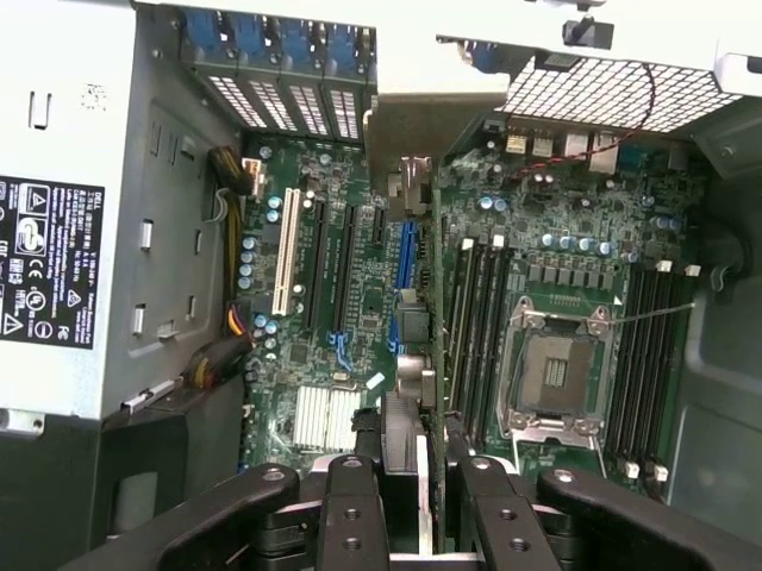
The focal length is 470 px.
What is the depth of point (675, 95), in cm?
23.7
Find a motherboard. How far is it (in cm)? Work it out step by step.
Pixel: (567, 267)
Opposite edges: (237, 290), (686, 314)
Size in the image = sqrt((686 - 237)^2 + (314 - 290)^2) = 450 px
Actual size ≈ 31.8 cm
Distance from the camera = focal length * actual size / size in the image = 470 * 31.8 / 450 = 33.2 cm
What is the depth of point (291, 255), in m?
0.315
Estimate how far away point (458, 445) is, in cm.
12.6
